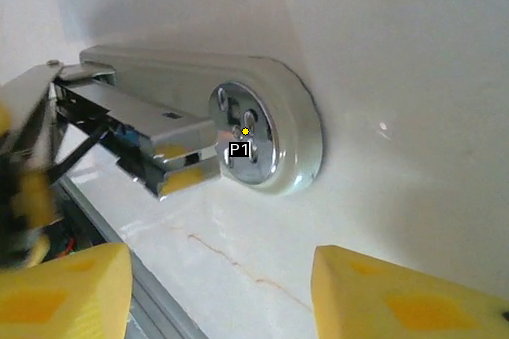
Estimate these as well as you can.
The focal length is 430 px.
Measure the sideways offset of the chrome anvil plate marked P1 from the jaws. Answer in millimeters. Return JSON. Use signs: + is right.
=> {"right_mm": 6}
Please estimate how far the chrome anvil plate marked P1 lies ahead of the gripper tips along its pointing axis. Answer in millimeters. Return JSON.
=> {"answer_mm": 26}
